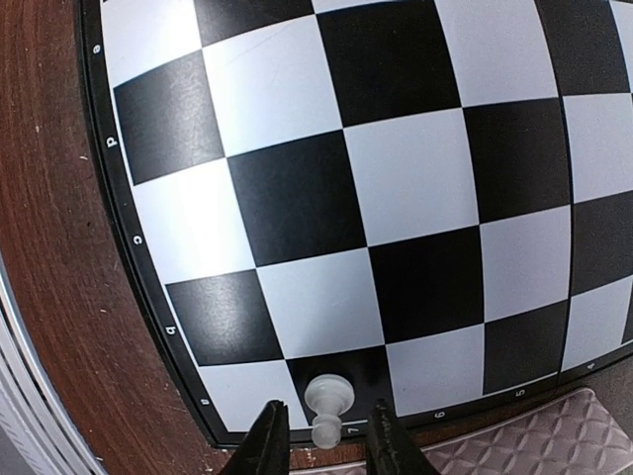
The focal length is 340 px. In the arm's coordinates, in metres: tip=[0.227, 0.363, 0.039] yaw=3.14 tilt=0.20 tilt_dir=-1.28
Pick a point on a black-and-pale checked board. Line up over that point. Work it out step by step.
Black-and-pale checked board: pixel (377, 193)
Going straight down, the gripper lands at: (327, 414)
Gap right in the picture ≈ 0.013 m
Gap up in the picture ≈ 0.065 m
Picture right, in the arm's axes = (cos(yaw), sin(yaw)) = (cos(3.14), sin(3.14)) = (-1.000, 0.002)
Picture up, in the arm's axes = (-sin(yaw), cos(yaw)) = (-0.002, -1.000)
Move = gap right × picture right + gap up × picture up = 0.013 × (-1.000, 0.002) + 0.065 × (-0.002, -1.000) = (-0.013, -0.065) m
New position = tip + move = (0.227, 0.363) + (-0.013, -0.065) = (0.214, 0.298) m
Distance to move = √((-0.013)² + (-0.065)²) = 0.066 m
Already lined up (within 0.02 m)? 0.066 ≥ 0.02, so no
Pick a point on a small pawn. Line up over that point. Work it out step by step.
Small pawn: pixel (328, 396)
Going straight down, the gripper lands at: (327, 414)
Gap right in the picture ≈ 0.000 m
Gap up in the picture ≈ 0.005 m
Picture right, in the arm's axes = (cos(yaw), sin(yaw)) = (cos(3.14), sin(3.14)) = (-1.000, 0.002)
Picture up, in the arm's axes = (-sin(yaw), cos(yaw)) = (-0.002, -1.000)
Move = gap right × picture right + gap up × picture up = 0.000 × (-1.000, 0.002) + 0.005 × (-0.002, -1.000) = (0.000, -0.005) m
New position = tip + move = (0.227, 0.363) + (0.000, -0.005) = (0.227, 0.358) m
Distance to move = √(0.000² + (-0.005)²) = 0.005 m
Already lined up (within 0.02 m)? 0.005 < 0.02, so yes
